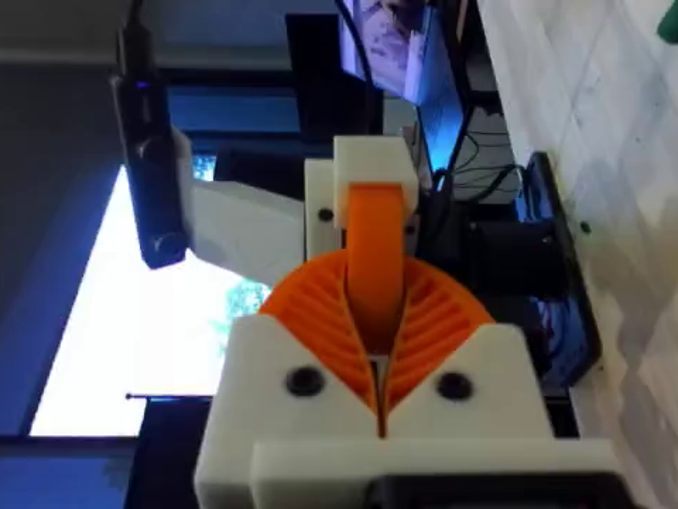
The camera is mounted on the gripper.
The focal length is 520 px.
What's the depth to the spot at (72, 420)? 239.1 centimeters.
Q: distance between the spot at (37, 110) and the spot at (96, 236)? 106.7 centimeters.
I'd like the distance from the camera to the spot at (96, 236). 283.2 centimeters.
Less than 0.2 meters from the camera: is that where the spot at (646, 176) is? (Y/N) N.
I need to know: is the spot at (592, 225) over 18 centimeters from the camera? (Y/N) Y.
